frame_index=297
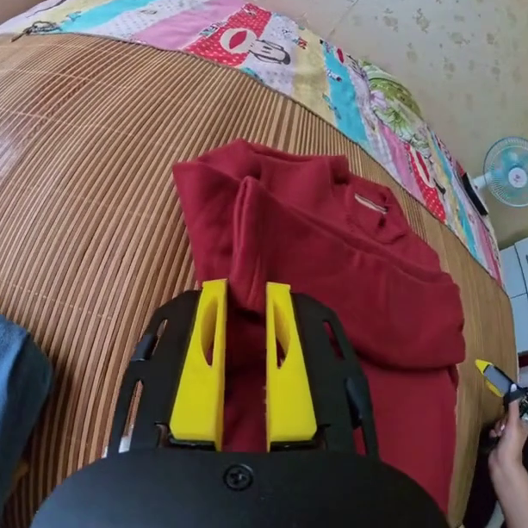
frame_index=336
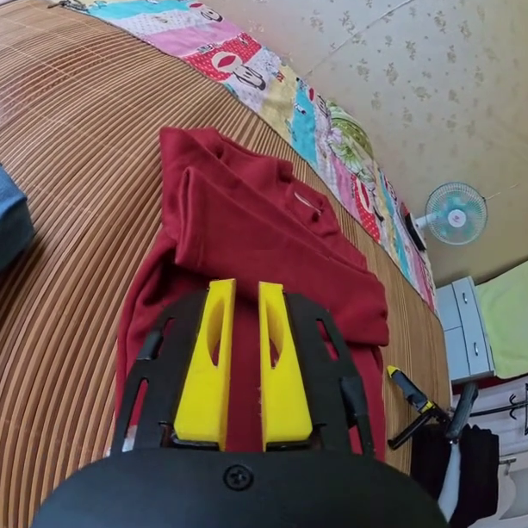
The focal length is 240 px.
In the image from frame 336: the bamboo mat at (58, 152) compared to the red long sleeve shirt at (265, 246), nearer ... The bamboo mat
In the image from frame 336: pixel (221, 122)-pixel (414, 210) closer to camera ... Pixel (221, 122)
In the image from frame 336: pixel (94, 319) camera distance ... 6.7 inches
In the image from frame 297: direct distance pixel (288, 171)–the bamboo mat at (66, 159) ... 10.3 inches
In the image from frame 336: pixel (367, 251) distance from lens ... 26.7 inches
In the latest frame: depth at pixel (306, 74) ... 40.4 inches
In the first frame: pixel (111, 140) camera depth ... 8.5 inches
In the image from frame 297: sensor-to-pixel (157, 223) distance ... 8.1 inches
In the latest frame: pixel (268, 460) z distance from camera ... 1.8 inches
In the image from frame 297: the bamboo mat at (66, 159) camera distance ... 7.4 inches
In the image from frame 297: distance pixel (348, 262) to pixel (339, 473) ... 10.1 inches
